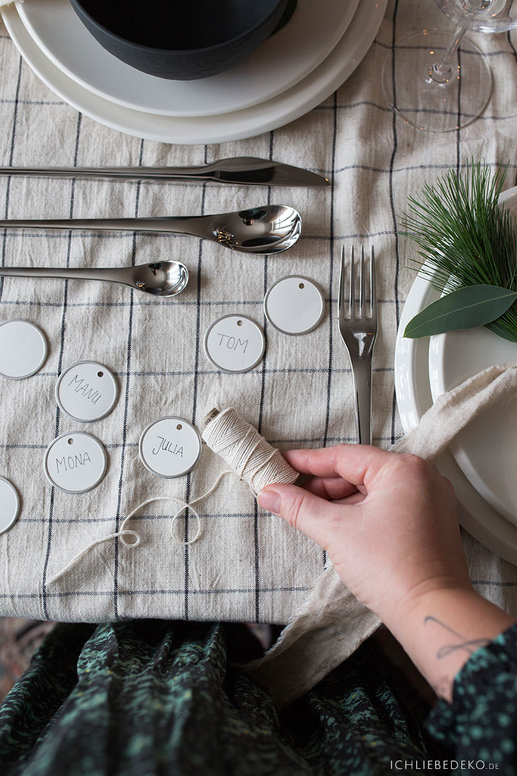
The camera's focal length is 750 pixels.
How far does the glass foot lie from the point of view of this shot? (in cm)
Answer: approximately 50.7 cm
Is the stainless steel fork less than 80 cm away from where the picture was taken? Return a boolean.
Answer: true
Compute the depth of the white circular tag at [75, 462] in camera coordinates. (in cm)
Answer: approximately 45.4 cm
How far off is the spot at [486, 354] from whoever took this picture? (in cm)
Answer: approximately 43.4 cm
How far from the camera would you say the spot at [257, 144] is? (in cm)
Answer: approximately 50.0 cm
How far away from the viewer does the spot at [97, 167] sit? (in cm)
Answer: approximately 49.1 cm
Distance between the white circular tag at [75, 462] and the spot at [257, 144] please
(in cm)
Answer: approximately 23.9 cm
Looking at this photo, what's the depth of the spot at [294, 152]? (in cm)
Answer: approximately 49.8 cm
